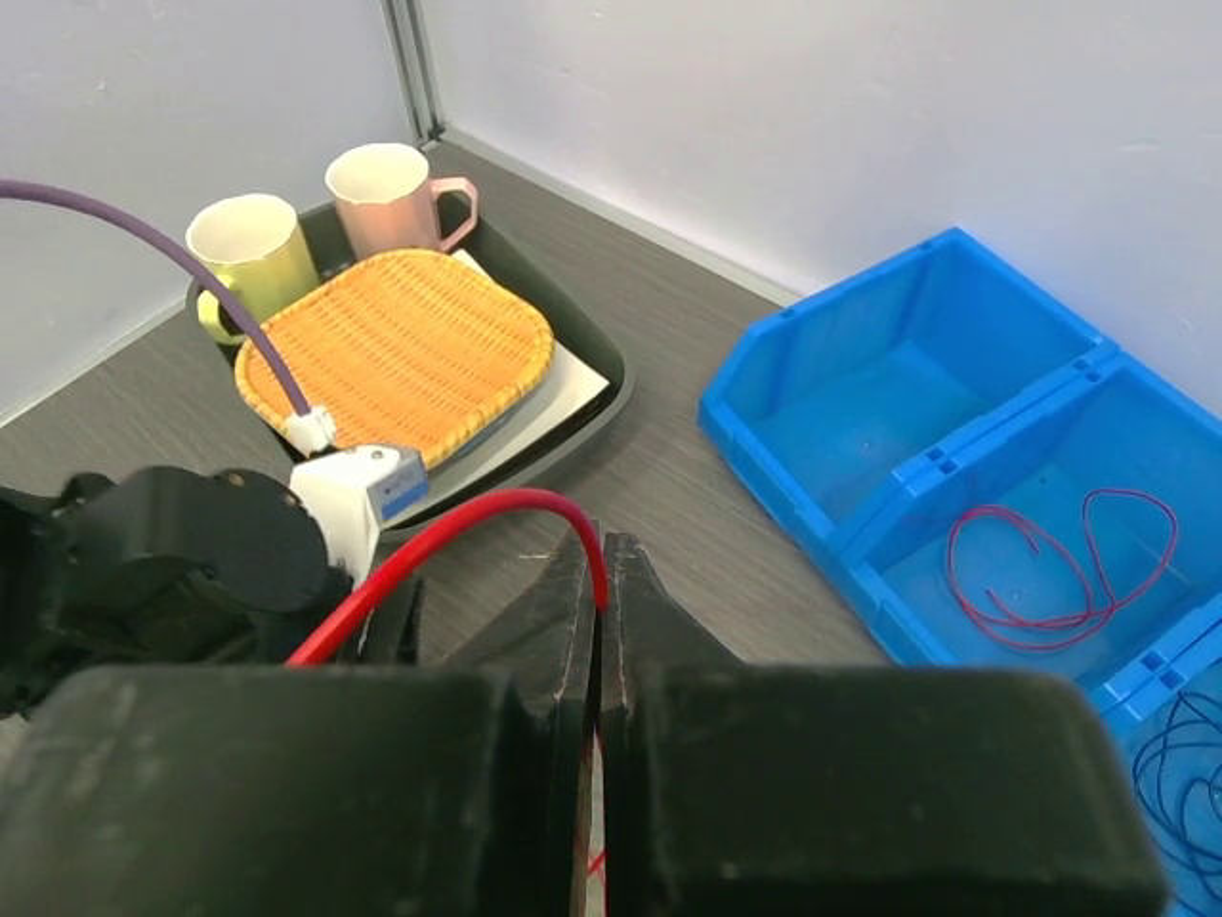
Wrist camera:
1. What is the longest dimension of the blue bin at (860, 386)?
Best guess, 24.7 centimetres.
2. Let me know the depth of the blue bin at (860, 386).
The depth is 61.7 centimetres.
